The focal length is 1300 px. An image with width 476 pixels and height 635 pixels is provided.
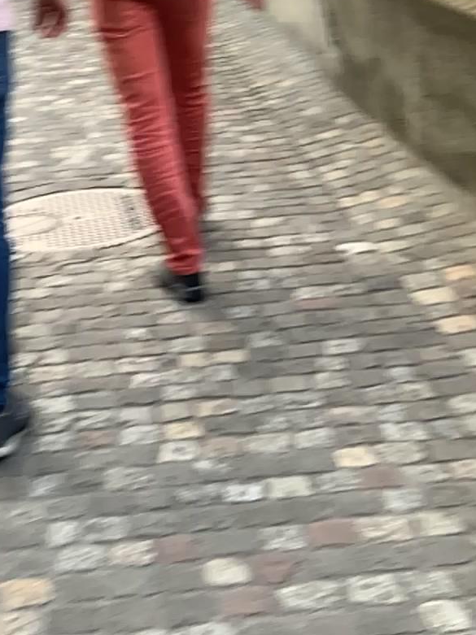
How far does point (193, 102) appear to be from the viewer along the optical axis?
3796mm

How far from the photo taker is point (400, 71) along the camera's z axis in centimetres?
471

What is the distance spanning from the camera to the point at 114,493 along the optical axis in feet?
9.19

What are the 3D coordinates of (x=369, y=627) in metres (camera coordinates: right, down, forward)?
(0.23, 0.54, 2.34)

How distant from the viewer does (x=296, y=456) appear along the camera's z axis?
2.92 metres

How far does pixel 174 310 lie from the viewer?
12.2 feet

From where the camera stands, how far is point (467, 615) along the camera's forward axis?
2.35 meters

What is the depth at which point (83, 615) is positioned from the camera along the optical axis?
239 cm

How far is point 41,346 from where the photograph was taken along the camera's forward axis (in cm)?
352

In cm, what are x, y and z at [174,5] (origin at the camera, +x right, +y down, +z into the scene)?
(-18, -88, 364)

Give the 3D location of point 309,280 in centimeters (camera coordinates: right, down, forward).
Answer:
(21, -11, 389)

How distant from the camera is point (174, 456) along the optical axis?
9.65ft
